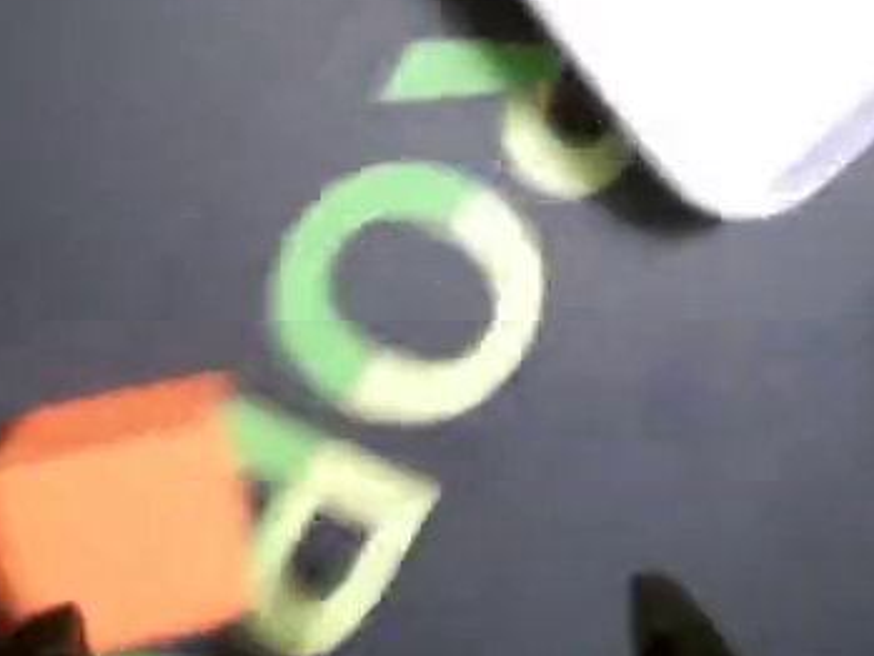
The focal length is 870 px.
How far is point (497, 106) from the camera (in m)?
0.137
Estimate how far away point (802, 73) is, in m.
0.152
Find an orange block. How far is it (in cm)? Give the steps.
Pixel: (106, 504)
Opposite edges: (87, 398), (137, 646)
Apparent size = √((137 - 87)² + (646 - 398)²) = 253 px
Physical size ≈ 3.4 cm
Depth = focal length · physical size / apparent size = 870 · 3.4 / 253 = 11.7 cm
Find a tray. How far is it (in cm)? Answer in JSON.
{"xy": [757, 21], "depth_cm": 14.8}
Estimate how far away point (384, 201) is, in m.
0.135
